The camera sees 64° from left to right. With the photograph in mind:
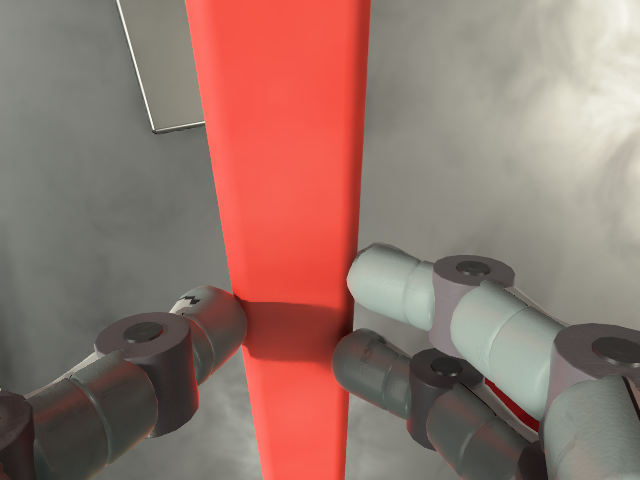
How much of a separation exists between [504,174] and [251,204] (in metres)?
0.32

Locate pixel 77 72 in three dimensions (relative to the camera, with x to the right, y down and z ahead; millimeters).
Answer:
(-169, -117, 361)

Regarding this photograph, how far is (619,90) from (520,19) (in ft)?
0.29

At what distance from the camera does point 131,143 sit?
1.238 feet

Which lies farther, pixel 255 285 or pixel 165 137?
pixel 165 137

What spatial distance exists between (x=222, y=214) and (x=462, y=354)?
55 millimetres

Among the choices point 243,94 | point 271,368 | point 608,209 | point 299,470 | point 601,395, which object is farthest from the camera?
point 608,209

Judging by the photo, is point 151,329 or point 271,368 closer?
point 151,329

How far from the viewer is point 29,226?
0.40 meters

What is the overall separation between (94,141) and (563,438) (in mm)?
381

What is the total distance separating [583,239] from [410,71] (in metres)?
0.19

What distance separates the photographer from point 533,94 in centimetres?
36.3

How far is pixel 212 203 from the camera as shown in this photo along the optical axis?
0.39m

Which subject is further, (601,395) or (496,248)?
(496,248)

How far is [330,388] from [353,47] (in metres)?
0.10

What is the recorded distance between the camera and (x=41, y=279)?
41.6cm

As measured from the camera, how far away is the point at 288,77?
8.7 cm

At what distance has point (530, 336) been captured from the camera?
0.08m

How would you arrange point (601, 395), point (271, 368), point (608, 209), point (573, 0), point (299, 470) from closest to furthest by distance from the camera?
point (601, 395) → point (271, 368) → point (299, 470) → point (573, 0) → point (608, 209)

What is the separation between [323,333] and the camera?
0.428ft

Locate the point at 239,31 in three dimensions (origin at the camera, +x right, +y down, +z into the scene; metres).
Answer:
(-0.013, -0.033, 0.081)

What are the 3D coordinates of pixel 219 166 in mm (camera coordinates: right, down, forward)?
(-19, -14, 98)

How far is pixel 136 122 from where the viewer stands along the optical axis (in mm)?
372
